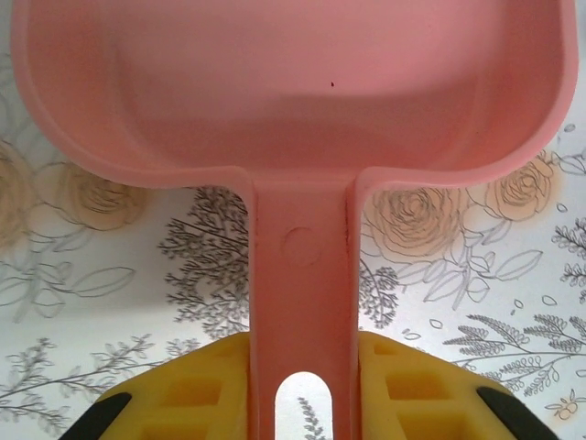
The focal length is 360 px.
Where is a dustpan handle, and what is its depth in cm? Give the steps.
Pixel: (304, 238)
Edge pixels: (251, 308), (356, 308)
Apparent size = 356 - 251 = 105 px
Actual size: about 2.3 cm
Depth = focal length * actual size / apparent size = 360 * 2.3 / 105 = 7.9 cm
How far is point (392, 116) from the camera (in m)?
0.120
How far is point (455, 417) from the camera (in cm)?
5.8
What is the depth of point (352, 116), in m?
0.120
